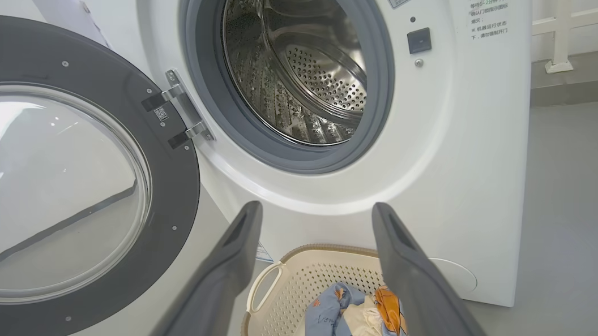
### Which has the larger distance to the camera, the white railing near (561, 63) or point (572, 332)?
white railing near (561, 63)

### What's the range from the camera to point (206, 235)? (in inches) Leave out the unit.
36.2

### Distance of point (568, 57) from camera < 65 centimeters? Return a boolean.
False

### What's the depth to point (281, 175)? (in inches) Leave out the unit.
20.0

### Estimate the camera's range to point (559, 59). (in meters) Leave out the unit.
0.795

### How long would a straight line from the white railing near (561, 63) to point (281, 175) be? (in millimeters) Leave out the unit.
957

